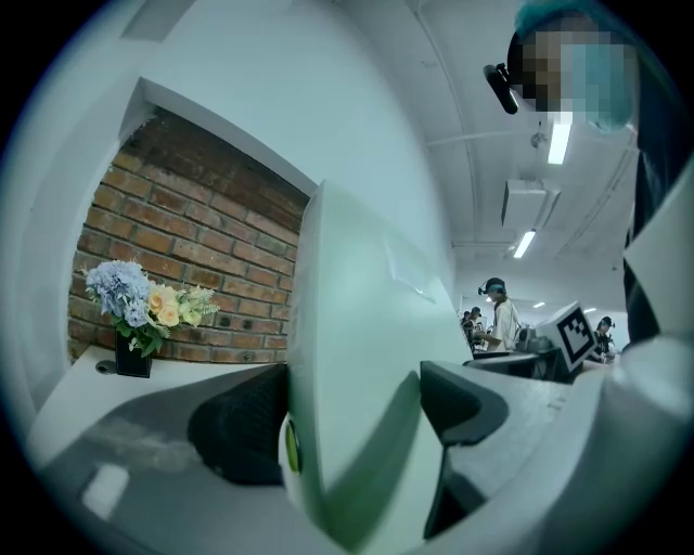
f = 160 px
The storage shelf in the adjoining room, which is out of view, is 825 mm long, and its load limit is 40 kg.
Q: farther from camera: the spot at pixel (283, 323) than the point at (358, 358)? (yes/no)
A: Yes
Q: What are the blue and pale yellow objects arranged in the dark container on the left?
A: A bouquet of flowers
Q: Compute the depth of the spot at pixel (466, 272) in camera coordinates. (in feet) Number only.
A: 12.8
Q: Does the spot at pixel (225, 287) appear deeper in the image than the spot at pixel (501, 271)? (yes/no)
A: No
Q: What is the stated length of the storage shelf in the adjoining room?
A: 825 mm
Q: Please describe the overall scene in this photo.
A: A gripper with dark jaws holds a pale, flat-sided object in a white room seen through a fisheye lens. On the left, a bouquet in a dark vase stands before a recessed brick wall. On the right, several people are visible beneath ceiling lights, and a black-and-white square marker is mounted on a nearby device.
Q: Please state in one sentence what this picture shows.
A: The picture shows a fisheye view of a gripper holding a pale, flat-sided object in a white room, with flowers by a brick wall on one side and people on the other.
